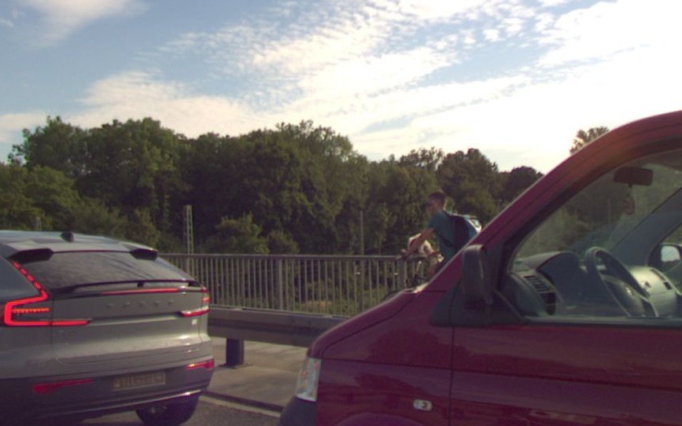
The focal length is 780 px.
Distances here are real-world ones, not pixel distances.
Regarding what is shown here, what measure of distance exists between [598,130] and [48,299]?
11.6ft

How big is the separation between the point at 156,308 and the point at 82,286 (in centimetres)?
53

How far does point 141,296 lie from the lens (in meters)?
5.20

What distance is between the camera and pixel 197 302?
565 centimetres

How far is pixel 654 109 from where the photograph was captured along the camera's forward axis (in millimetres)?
2516

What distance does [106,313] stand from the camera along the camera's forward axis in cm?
502

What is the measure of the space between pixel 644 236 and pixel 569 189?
1.55 meters

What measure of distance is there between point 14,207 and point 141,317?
79470mm

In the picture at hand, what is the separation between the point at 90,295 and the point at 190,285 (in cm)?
85

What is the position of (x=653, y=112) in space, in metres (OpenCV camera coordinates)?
(0.96, -0.30, 2.51)

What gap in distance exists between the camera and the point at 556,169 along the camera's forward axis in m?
2.64

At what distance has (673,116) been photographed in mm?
2412

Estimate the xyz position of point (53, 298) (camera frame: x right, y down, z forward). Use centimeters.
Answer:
(-184, 53, 489)

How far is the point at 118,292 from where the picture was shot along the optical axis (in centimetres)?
504

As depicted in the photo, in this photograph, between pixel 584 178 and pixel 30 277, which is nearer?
pixel 584 178

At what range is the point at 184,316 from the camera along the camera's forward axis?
18.5 feet

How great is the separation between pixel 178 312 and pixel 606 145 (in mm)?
3630

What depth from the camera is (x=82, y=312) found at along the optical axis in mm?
4916

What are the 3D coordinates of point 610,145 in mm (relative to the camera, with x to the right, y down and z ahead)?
(841, -207, 2537)
